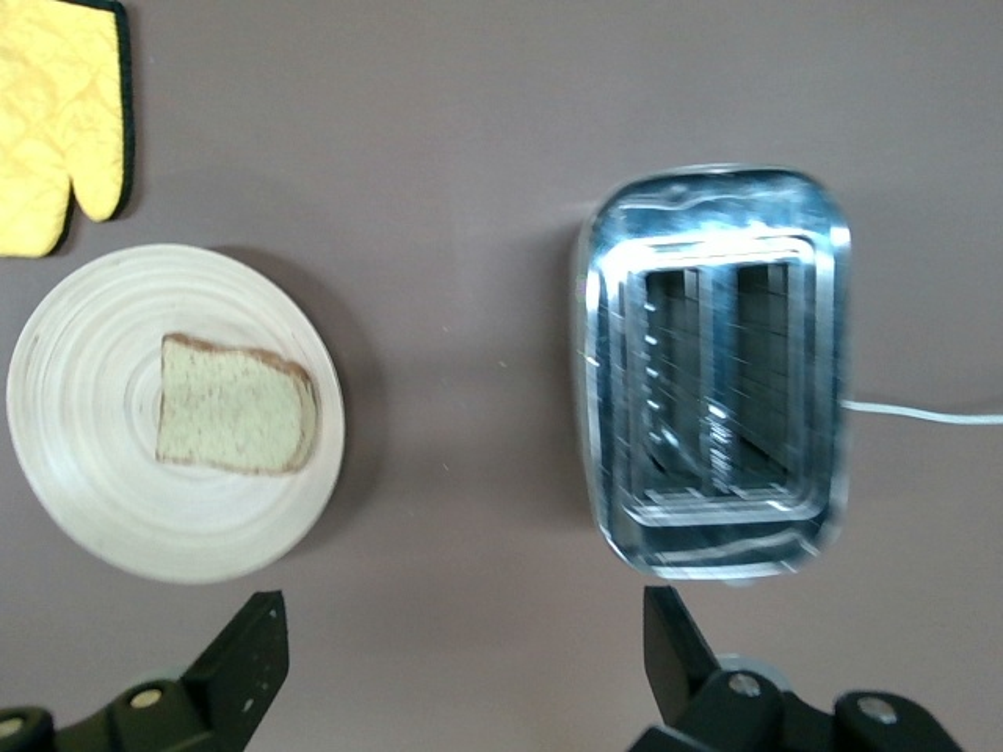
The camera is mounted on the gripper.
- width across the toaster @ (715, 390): 16.2 centimeters
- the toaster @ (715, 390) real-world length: 24.9 centimeters
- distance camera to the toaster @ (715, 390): 36.8 centimeters
